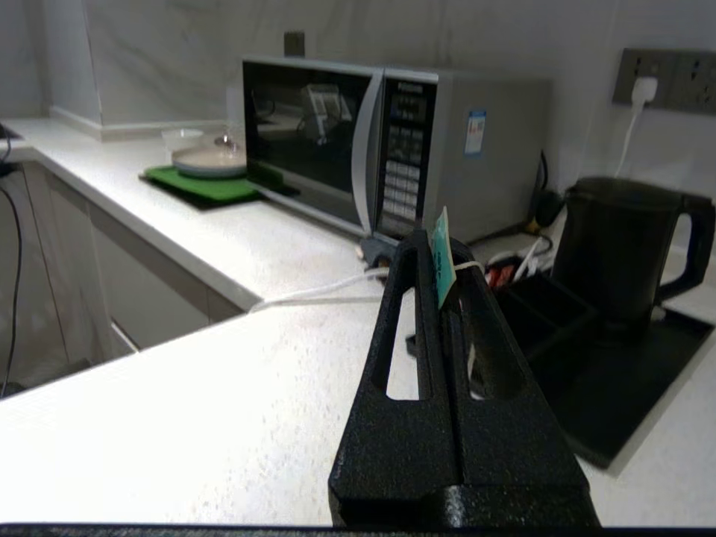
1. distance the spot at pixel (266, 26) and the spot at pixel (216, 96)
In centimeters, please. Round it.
33 centimeters
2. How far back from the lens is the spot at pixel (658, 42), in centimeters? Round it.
72 centimeters
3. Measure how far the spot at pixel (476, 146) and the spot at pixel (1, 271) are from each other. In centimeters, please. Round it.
143 centimeters
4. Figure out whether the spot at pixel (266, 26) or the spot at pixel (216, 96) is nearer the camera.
the spot at pixel (266, 26)
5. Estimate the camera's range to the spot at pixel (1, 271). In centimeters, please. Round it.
147 centimeters
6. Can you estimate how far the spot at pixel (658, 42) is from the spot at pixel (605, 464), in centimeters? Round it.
66 centimeters
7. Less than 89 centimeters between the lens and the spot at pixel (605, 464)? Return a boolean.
true
